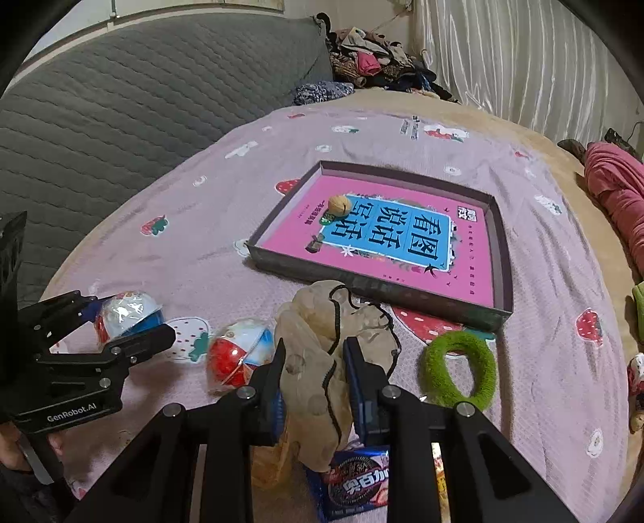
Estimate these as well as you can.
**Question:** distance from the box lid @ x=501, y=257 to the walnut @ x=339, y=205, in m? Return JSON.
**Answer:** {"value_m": 0.225}

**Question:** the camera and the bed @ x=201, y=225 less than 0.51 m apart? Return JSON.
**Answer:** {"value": true}

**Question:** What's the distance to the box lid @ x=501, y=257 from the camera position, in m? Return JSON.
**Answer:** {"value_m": 0.249}

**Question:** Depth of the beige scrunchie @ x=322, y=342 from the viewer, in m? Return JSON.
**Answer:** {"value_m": 0.111}

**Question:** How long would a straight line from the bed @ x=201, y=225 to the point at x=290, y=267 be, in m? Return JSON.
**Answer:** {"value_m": 0.189}

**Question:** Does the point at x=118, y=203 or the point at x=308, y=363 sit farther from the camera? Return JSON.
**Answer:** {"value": "point at x=118, y=203"}

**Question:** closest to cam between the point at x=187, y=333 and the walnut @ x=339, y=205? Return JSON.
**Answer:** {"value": "point at x=187, y=333"}

